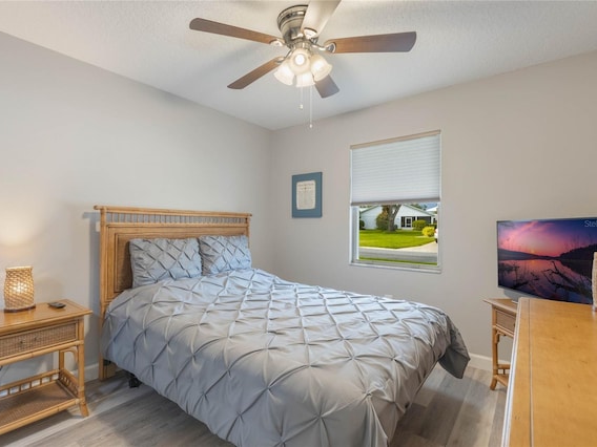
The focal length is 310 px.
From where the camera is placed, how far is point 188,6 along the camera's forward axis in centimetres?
184

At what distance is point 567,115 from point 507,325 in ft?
5.51

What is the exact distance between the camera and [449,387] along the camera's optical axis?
2.49 m

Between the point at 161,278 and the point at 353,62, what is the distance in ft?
7.65

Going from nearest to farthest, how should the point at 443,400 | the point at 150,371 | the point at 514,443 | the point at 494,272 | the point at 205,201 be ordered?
the point at 514,443 → the point at 150,371 → the point at 443,400 → the point at 494,272 → the point at 205,201

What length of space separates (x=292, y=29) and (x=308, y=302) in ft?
5.95

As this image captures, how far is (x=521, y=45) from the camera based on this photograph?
2304 mm

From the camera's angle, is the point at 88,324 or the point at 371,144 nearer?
the point at 88,324

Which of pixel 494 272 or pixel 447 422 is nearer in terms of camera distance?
pixel 447 422

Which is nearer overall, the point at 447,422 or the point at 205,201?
the point at 447,422

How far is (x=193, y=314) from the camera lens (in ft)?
6.41

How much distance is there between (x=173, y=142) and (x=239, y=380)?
2.51 meters

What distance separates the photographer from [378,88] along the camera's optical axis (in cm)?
297

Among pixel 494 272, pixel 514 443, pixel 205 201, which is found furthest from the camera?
pixel 205 201

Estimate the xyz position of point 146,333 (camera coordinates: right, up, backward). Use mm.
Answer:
(-989, -713, -1975)

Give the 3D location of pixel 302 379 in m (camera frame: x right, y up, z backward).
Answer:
(0.01, -0.64, -1.28)

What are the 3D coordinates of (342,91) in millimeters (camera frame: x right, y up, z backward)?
(416, 1278, -3026)

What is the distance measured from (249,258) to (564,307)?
2565 mm

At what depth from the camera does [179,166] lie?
3165 mm

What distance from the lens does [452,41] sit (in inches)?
87.7

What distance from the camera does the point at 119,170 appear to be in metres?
2.69

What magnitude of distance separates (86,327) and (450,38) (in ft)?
11.6

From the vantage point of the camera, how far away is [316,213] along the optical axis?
384 centimetres
